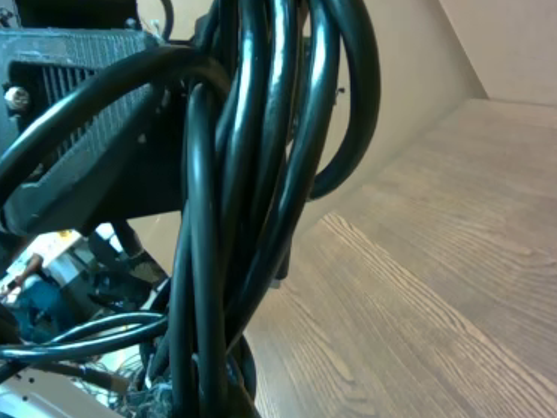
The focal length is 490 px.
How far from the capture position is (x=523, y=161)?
82.2 cm

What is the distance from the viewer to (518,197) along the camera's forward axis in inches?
29.98

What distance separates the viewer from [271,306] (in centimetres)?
93.4

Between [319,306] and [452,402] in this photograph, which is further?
[319,306]

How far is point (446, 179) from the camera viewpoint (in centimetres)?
91.2

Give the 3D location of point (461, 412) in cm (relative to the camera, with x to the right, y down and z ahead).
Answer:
(19.5, 21.9, 54.2)

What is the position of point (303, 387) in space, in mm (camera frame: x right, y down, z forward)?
(34, 261, 712)

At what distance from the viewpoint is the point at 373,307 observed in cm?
75.7

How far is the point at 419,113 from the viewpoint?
42.89 inches

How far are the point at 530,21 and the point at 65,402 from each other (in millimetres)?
846

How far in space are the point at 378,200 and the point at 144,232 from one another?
0.484 m

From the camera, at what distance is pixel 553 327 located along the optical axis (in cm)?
56.0

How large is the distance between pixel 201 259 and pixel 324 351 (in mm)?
697

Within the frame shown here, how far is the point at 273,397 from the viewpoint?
73.2 cm

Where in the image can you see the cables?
[264,140]

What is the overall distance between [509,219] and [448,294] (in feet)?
0.479

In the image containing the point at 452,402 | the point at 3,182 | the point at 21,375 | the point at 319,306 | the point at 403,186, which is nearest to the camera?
the point at 3,182

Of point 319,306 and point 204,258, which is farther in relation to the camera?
point 319,306
